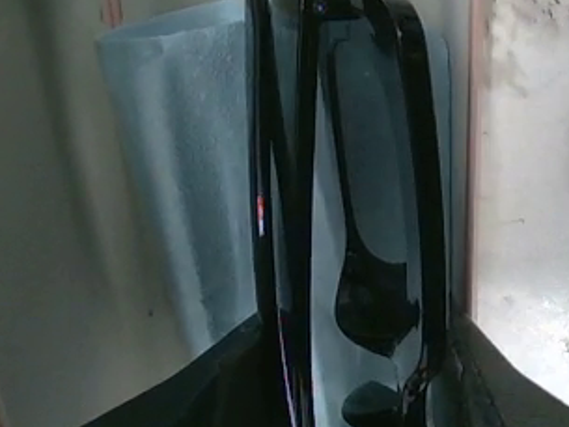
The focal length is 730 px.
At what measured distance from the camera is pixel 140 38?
0.131 m

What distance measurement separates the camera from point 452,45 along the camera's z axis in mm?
140

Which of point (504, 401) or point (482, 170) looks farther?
point (482, 170)

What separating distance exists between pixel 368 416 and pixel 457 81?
0.067m

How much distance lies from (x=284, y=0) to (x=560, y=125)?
0.059 m

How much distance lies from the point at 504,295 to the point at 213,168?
0.069 metres

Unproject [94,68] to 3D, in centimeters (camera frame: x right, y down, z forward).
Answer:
(-3.3, -2.5, 13.5)

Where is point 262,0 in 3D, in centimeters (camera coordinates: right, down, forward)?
(-0.3, -3.7, 12.9)

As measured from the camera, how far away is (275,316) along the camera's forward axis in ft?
0.434

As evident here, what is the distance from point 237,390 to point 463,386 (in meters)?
0.033

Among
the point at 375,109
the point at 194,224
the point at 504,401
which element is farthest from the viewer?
the point at 194,224

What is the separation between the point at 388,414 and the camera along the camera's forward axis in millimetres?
132

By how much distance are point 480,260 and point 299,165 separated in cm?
5.4

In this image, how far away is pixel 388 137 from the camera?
4.81 inches

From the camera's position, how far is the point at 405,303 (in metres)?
0.127

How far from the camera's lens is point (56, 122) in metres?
0.130

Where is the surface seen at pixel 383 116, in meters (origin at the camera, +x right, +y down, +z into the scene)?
(0.017, -0.016, 0.122)

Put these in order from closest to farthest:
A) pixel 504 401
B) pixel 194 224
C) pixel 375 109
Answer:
pixel 504 401, pixel 375 109, pixel 194 224

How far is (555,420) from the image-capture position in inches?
3.33

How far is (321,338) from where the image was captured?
13.5 cm

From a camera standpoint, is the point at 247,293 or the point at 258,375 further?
the point at 247,293

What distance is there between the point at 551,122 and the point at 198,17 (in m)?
0.070

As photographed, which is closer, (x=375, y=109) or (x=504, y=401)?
(x=504, y=401)
